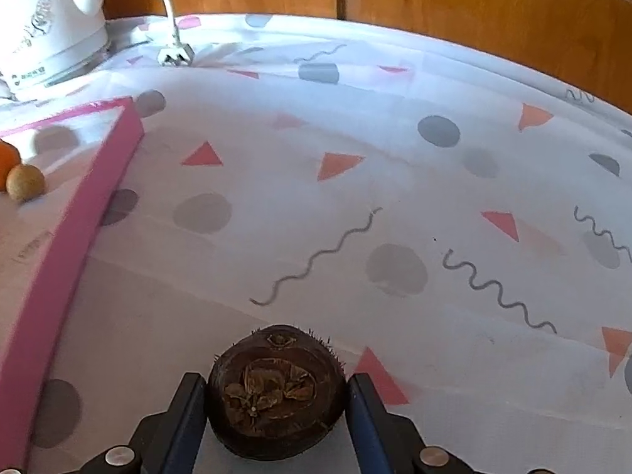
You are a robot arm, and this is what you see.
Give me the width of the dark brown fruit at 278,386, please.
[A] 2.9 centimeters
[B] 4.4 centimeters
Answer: B
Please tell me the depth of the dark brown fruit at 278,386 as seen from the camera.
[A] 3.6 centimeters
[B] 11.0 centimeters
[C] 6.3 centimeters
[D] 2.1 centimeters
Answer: B
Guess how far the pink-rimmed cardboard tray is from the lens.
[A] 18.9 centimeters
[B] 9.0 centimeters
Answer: A
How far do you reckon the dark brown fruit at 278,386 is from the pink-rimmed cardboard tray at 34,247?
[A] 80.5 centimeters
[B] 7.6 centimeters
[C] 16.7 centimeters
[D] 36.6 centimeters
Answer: C
